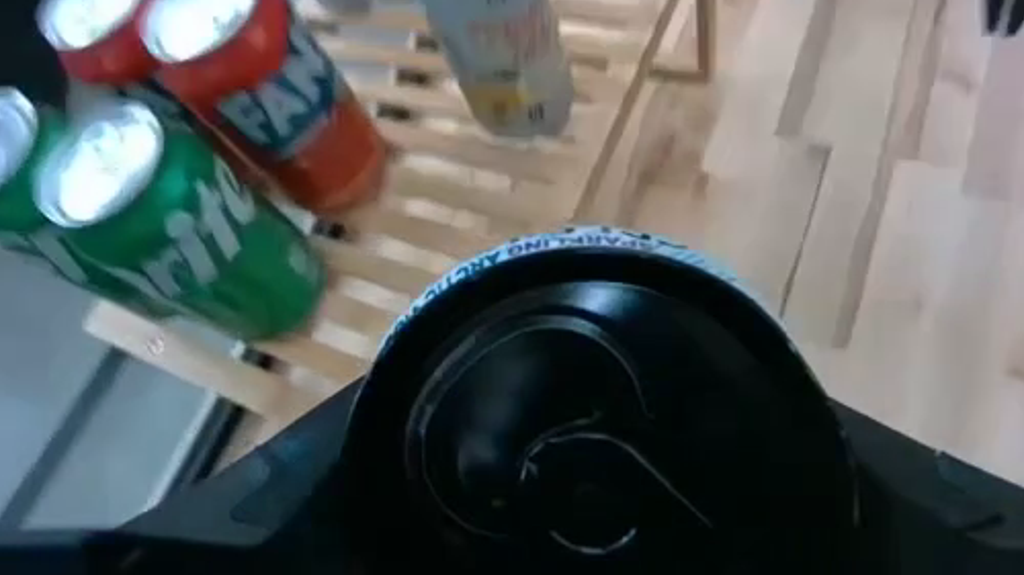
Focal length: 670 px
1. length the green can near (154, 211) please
12.5 cm
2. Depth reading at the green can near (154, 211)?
24.5 cm
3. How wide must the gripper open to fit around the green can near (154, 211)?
6.1 cm
